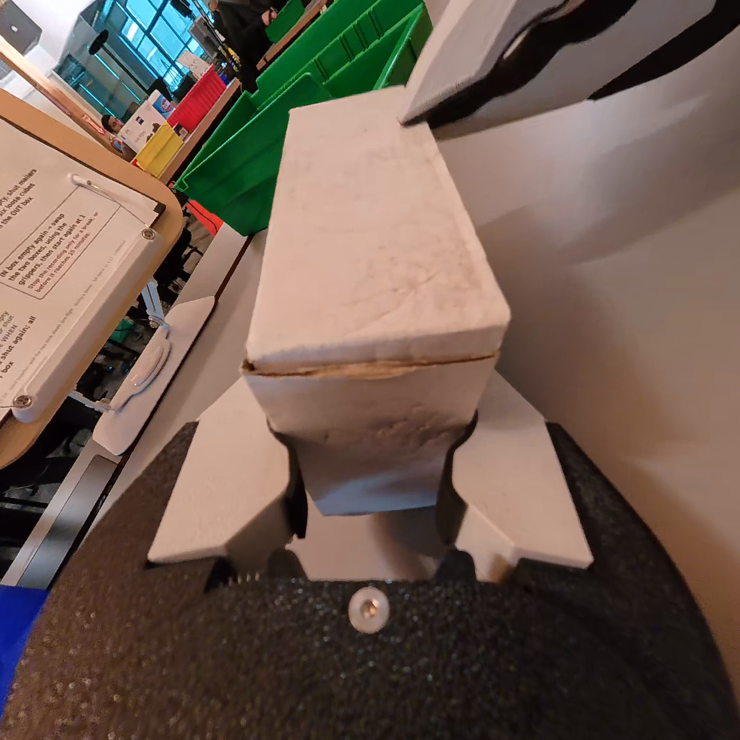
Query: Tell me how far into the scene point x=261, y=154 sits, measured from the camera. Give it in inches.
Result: Maybe 14.1 in.
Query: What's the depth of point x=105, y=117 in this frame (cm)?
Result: 460.0 cm or so.
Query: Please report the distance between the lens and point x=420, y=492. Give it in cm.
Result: The camera is 11.8 cm from point x=420, y=492.
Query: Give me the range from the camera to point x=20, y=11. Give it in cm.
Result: Roughly 477.3 cm from the viewpoint.
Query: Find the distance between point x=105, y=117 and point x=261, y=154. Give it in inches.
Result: Looks like 247.1 in.
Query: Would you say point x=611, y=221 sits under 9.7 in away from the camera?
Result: Yes.
